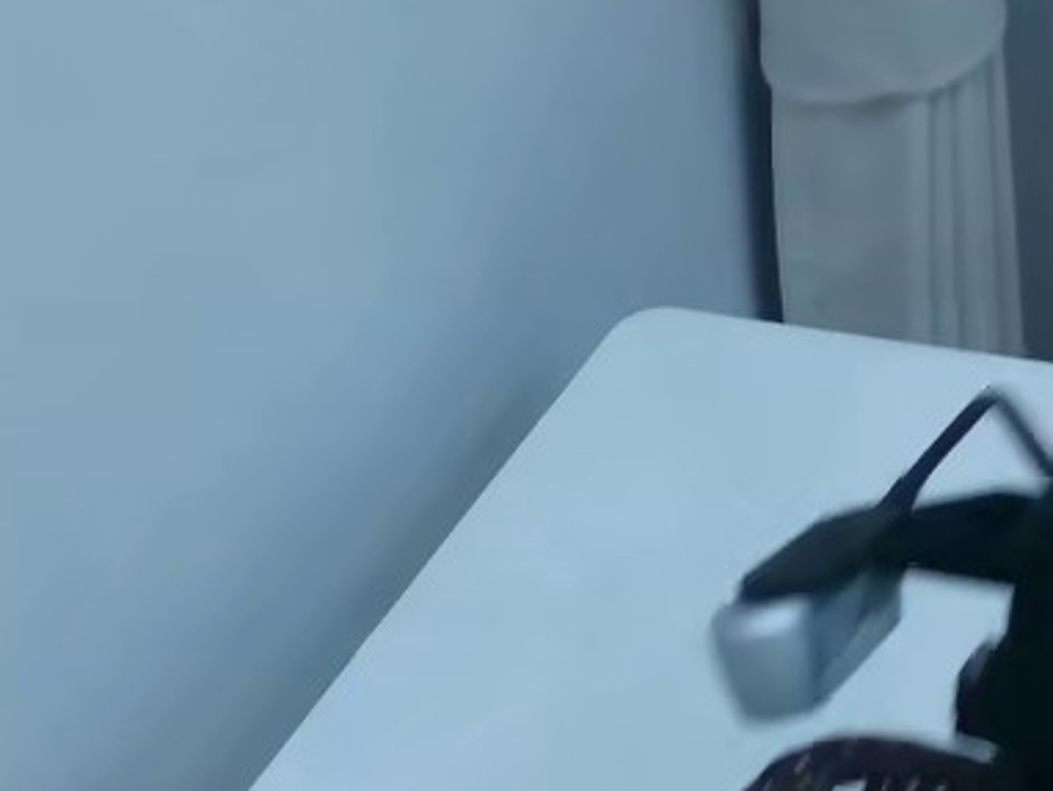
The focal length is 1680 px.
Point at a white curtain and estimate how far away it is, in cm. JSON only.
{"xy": [891, 144], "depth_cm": 128.9}
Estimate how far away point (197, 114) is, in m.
0.779
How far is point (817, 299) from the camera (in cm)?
141.9
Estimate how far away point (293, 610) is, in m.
0.927
